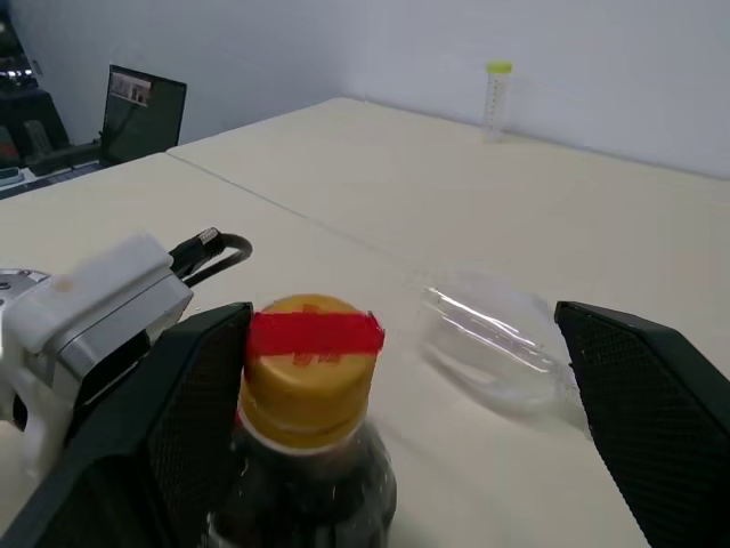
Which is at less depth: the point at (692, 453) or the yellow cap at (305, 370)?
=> The point at (692, 453)
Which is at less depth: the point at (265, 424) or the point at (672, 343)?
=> The point at (672, 343)
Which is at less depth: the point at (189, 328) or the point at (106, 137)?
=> The point at (189, 328)
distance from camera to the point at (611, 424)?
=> 80 mm
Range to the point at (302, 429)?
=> 97 mm
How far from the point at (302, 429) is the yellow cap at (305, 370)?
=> 16 mm
